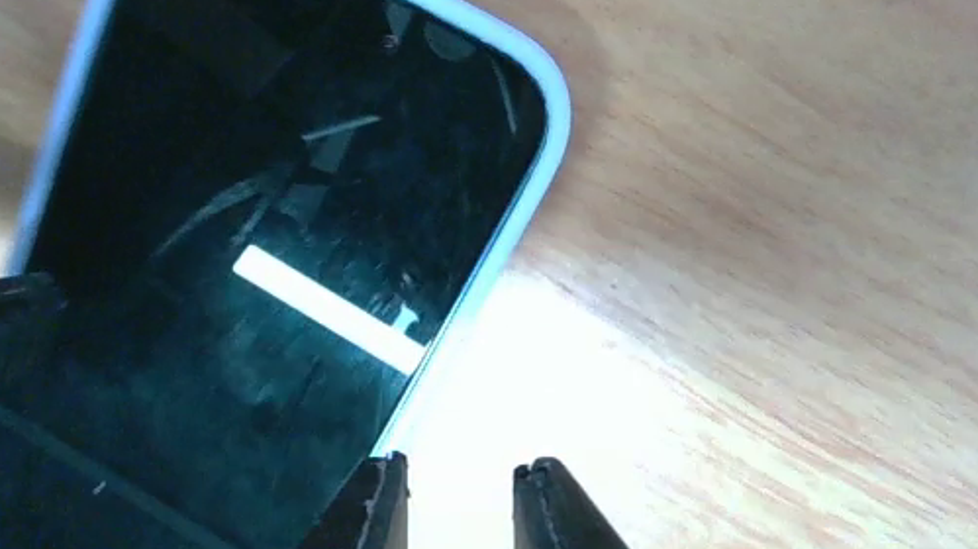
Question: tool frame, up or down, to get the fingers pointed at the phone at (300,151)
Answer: up

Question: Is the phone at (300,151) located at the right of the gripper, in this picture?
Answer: no

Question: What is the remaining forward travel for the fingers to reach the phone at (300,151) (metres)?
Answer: ~0.043 metres

